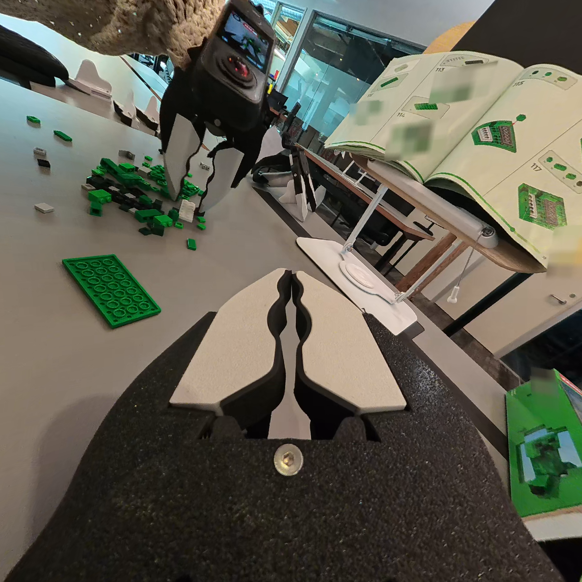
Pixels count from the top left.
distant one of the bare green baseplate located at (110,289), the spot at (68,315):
the bare green baseplate located at (110,289)
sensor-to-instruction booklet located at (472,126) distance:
31.3 cm
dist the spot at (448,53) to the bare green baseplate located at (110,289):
50.7 cm
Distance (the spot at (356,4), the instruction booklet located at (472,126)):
563.2 cm
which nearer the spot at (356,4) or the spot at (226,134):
the spot at (226,134)
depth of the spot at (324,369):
7.3 cm
